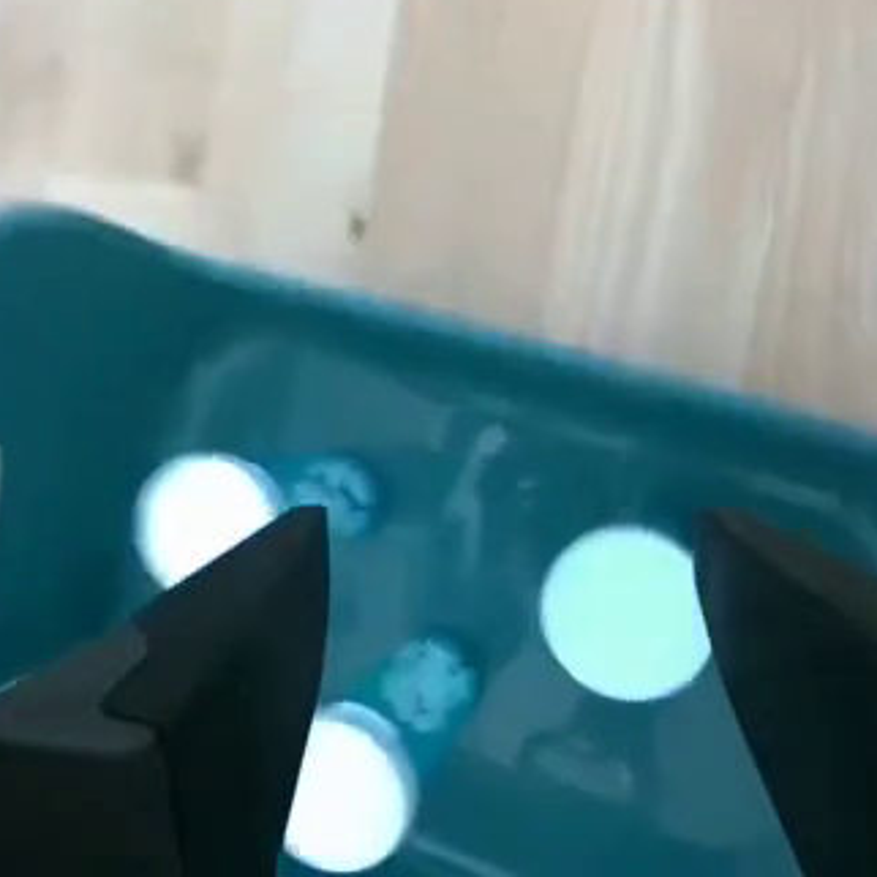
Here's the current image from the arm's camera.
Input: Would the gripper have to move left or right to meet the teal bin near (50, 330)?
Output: Left, judging by the image.
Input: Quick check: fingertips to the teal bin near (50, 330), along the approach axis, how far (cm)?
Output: 7.2 cm forward.
